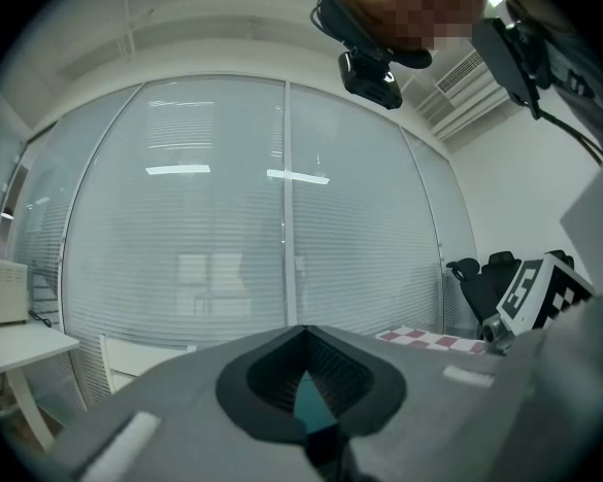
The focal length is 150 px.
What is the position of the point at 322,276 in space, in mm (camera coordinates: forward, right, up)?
(580, 79, -136)

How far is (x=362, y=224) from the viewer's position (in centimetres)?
69.5

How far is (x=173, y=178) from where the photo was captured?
0.473m

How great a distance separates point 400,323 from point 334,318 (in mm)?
397

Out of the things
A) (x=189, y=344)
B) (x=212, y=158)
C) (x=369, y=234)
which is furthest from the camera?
(x=369, y=234)

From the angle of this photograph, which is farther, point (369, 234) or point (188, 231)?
point (369, 234)

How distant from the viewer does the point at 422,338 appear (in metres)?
0.440

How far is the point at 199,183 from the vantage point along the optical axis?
504 mm

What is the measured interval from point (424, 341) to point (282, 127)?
111.2cm

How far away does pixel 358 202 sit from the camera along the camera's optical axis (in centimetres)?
71.6

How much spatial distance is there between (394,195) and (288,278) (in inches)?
30.55

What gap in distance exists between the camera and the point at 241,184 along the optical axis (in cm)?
55.5

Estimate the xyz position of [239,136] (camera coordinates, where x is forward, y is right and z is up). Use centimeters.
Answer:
(59.8, -27.4, 47.1)

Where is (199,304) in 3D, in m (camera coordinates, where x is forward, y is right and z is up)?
(0.425, -0.330, -0.203)

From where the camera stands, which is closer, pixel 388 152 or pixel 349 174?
pixel 349 174

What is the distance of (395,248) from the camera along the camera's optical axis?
2.400 ft

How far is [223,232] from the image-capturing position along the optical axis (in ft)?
1.638

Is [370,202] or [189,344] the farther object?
[370,202]

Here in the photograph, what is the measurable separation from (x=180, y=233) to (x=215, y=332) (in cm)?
35.2

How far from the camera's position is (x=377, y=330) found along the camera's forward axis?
1.975 feet

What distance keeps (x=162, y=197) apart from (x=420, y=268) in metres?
1.283

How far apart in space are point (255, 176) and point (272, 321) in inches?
21.55

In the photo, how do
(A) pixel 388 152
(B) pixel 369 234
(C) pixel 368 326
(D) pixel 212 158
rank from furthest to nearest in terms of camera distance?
(A) pixel 388 152, (B) pixel 369 234, (C) pixel 368 326, (D) pixel 212 158
